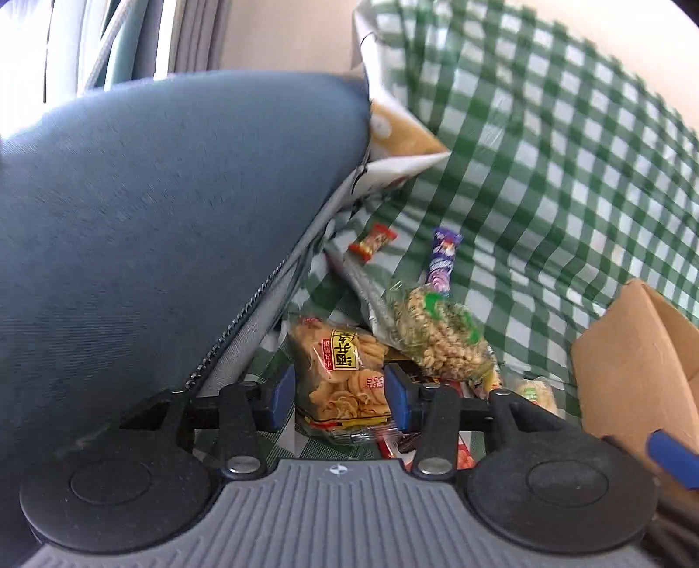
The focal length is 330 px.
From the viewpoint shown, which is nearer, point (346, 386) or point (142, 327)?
point (142, 327)

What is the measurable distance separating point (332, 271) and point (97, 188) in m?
0.251

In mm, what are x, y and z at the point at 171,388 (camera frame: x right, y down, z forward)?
(-86, 49, 145)

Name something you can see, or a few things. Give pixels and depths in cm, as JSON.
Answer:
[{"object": "chip bag", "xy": [339, 374], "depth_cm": 19.2}]

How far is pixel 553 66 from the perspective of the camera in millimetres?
337

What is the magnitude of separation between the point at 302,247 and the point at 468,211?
29.5 centimetres

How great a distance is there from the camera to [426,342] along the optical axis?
226 millimetres

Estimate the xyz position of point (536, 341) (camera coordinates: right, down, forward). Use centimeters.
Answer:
(23.1, 5.8, 33.0)

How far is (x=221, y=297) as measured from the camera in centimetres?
17.4

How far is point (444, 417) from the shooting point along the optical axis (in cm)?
7.9

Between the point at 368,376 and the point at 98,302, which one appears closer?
the point at 98,302

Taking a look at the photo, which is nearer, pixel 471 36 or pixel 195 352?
pixel 195 352

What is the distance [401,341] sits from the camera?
231 millimetres

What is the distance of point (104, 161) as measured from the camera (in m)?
0.097

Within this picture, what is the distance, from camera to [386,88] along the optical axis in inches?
13.77

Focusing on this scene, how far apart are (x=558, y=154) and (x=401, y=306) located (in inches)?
15.15

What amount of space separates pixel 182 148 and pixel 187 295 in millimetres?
70

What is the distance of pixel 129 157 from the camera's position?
10.7 centimetres
